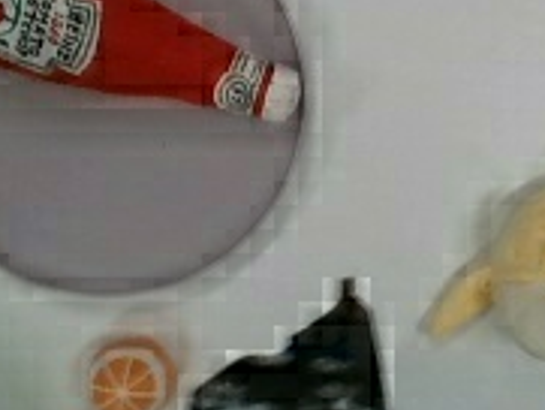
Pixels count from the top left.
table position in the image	513,13
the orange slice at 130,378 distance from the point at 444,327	20.1 centimeters.
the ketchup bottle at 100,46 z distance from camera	54.4 centimeters.
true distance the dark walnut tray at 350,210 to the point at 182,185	No dark walnut tray in this image.
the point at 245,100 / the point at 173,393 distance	19.2 centimeters.
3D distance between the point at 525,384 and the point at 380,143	18.0 centimeters.
